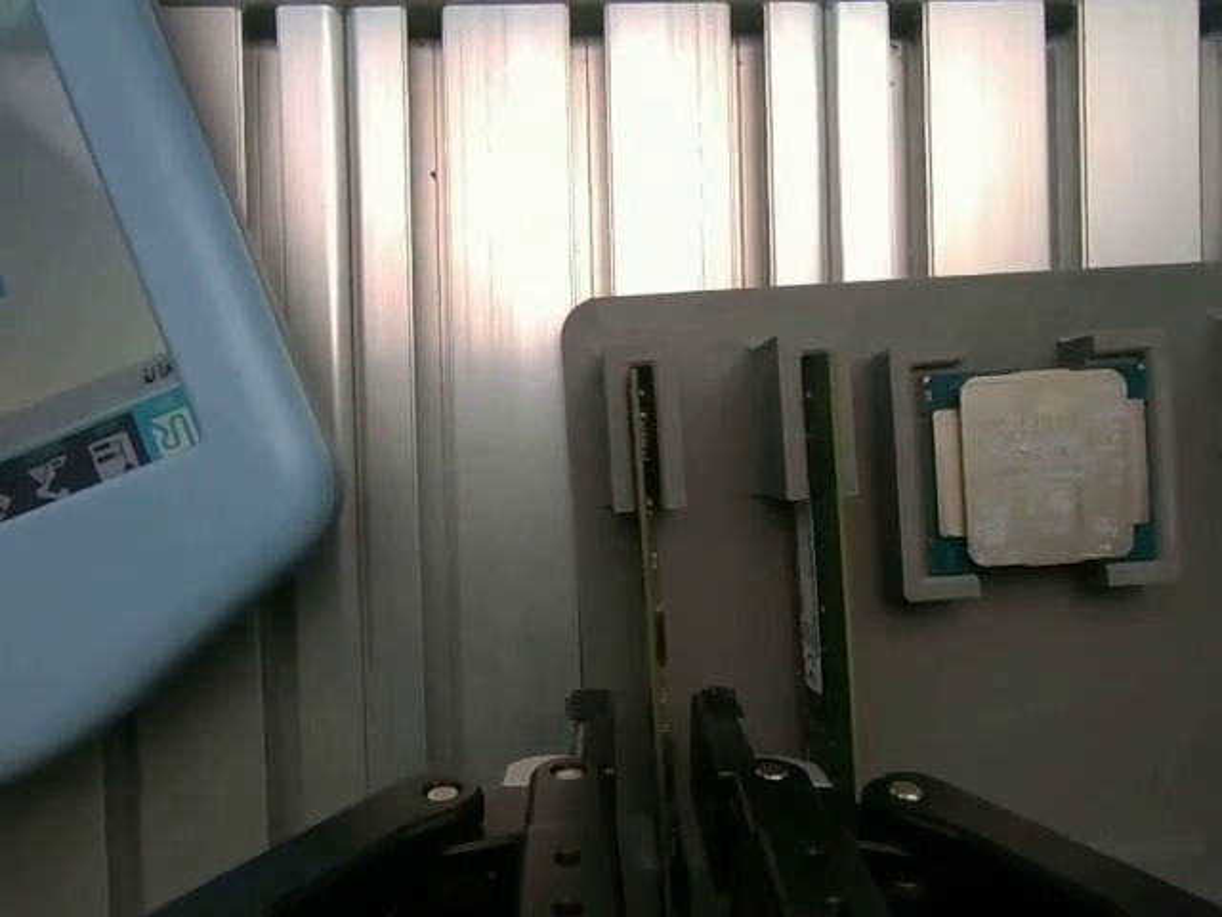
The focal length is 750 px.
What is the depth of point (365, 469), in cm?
18.4
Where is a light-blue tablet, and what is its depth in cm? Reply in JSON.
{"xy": [167, 472], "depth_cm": 14.4}
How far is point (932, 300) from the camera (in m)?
0.181
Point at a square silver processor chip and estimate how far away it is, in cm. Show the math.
Location: (1051, 449)
Opposite edges: (1049, 372), (1058, 564)
Apparent span = √((1058 - 1049)² + (564 - 372)²) = 192 px
Actual span ≈ 4.3 cm
Depth = focal length · actual span / apparent span = 750 · 4.3 / 192 = 16.8 cm
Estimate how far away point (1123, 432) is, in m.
0.168
